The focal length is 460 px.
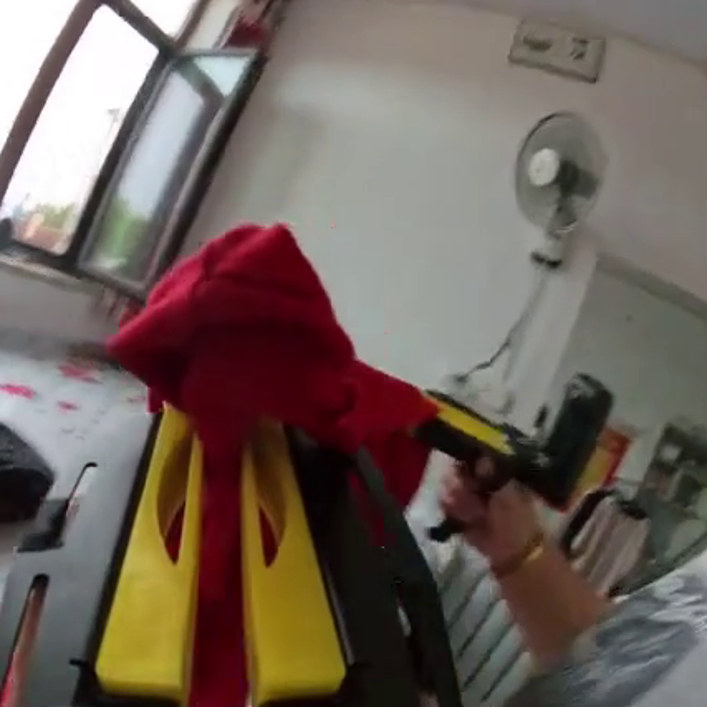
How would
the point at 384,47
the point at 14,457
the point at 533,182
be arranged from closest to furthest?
the point at 14,457, the point at 533,182, the point at 384,47

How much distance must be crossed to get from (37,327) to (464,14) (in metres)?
3.52

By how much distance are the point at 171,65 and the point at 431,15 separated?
188.5 centimetres

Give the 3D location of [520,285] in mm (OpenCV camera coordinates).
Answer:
(929, -378, 2548)

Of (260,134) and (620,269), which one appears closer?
(620,269)

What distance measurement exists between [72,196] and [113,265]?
56.7 centimetres

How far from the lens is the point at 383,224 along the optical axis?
2.77m

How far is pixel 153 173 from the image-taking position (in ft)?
9.61

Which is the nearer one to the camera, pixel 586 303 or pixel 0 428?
pixel 0 428

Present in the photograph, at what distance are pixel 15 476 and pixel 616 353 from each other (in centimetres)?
280.0

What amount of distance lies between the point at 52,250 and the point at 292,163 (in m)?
1.72

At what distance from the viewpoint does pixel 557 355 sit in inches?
96.88

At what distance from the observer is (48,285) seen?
2.41m

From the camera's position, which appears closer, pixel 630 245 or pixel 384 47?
pixel 630 245

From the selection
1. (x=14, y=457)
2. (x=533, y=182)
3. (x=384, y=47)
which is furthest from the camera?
(x=384, y=47)

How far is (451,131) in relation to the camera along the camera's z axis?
8.978ft

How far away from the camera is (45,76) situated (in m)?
2.18

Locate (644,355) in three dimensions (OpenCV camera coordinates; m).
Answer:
(1.666, -0.027, 2.449)

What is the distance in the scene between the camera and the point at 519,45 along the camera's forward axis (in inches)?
104.40

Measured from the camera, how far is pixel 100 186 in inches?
108.93

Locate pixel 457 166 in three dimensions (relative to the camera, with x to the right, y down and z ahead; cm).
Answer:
(65.4, -110.3, 270.5)

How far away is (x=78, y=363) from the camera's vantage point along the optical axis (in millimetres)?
2560

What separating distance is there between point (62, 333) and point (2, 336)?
17.10 inches
